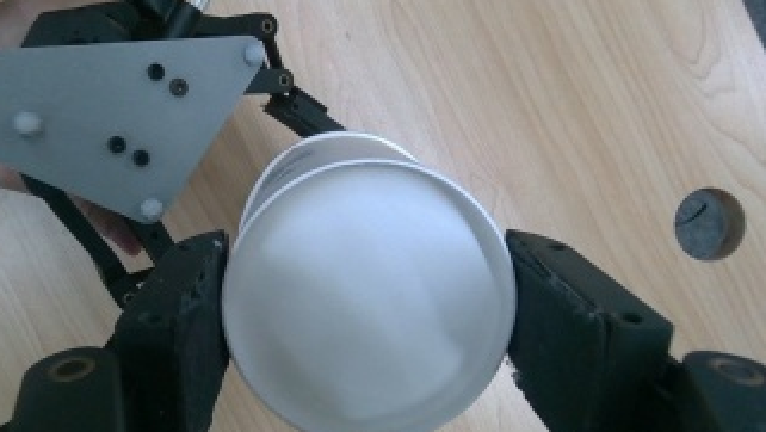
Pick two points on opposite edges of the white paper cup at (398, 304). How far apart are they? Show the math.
True span ≈ 5.0 cm
Endpoints: (234, 250), (506, 340)
Span in pixels = √((506 − 234)² + (340 − 250)²) = 287 px
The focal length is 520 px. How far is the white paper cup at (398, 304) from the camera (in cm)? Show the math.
Depth = focal length × true span ÷ span in pixels = 520 × 5.0 ÷ 287 = 9.1 cm
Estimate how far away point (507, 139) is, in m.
0.34
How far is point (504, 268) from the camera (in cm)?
8.8
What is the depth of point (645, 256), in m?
0.34
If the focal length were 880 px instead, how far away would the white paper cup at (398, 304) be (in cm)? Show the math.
Depth = focal length × true span ÷ span in pixels = 880 × 5.0 ÷ 287 = 15.3 cm
